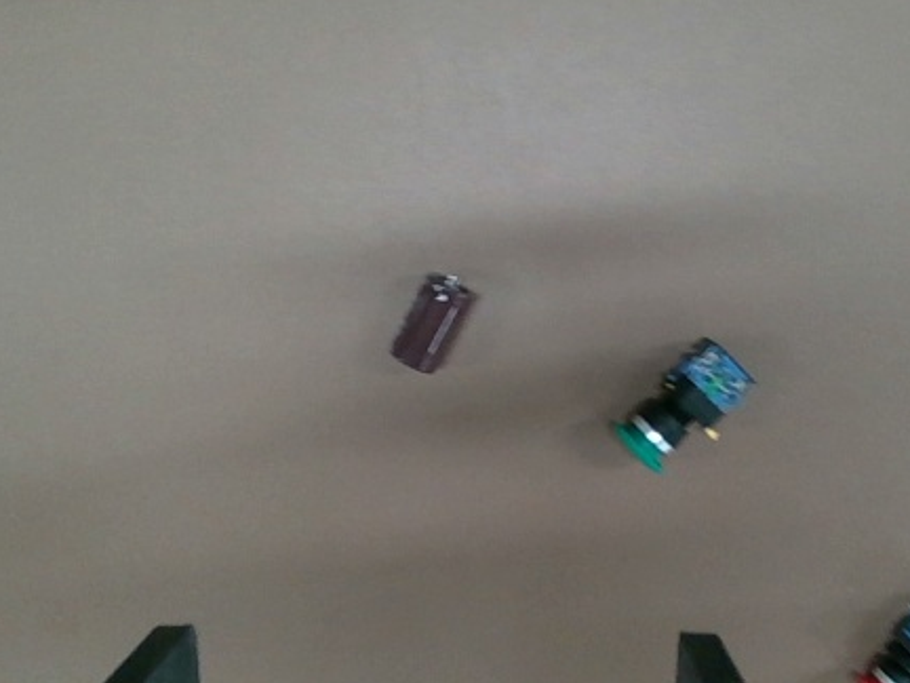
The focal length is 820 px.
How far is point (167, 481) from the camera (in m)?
0.507
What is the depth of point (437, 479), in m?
0.502
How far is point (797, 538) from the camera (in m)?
0.503
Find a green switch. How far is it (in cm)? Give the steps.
Pixel: (683, 407)
Edge pixels: (641, 460), (734, 357)
Apparent size = sqrt((734 - 641)**2 + (460 - 357)**2) = 139 px
Actual size ~ 7.9 cm
Depth = focal length * actual size / apparent size = 820 * 7.9 / 139 = 46.6 cm
